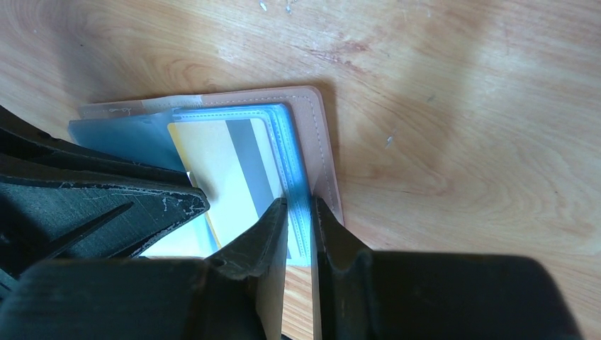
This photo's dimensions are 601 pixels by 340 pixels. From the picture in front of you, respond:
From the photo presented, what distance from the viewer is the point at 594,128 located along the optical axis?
0.097m

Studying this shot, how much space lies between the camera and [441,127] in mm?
114

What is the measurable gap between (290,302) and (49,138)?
0.167 m

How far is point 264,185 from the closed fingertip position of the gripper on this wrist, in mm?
15

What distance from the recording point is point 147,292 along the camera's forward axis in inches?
1.25

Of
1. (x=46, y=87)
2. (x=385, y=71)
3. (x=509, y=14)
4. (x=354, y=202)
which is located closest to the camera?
(x=509, y=14)

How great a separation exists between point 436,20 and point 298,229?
10.9cm

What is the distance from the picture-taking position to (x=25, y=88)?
0.204m

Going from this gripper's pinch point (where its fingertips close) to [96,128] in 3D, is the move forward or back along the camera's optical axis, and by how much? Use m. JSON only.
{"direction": "forward", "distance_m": 0.020}

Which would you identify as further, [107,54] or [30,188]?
[107,54]

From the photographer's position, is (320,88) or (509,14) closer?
(509,14)

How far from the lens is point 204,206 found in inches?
6.16

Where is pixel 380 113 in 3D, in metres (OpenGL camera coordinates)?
(0.033, 0.022, -0.121)

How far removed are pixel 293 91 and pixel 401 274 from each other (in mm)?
106

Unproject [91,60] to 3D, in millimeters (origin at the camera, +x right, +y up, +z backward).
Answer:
(-115, 60, -168)

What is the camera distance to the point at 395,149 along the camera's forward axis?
12.5 centimetres

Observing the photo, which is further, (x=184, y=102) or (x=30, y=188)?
(x=184, y=102)

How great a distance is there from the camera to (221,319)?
0.044 m

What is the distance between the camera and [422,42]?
10.4 centimetres

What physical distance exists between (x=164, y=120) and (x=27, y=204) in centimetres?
6.7

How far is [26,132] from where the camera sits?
14.2 centimetres

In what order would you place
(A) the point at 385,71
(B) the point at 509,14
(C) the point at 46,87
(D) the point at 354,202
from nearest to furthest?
(B) the point at 509,14, (A) the point at 385,71, (D) the point at 354,202, (C) the point at 46,87

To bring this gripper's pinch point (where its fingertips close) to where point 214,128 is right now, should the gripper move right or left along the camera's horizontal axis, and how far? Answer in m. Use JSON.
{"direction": "left", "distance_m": 0.034}

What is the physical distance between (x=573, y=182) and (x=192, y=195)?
0.157 meters

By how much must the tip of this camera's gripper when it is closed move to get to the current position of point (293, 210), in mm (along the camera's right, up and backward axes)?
(4, -3, -4)

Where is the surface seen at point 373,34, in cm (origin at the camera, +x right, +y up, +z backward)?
(2.7, 4.8, -10.8)

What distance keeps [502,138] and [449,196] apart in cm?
3.0
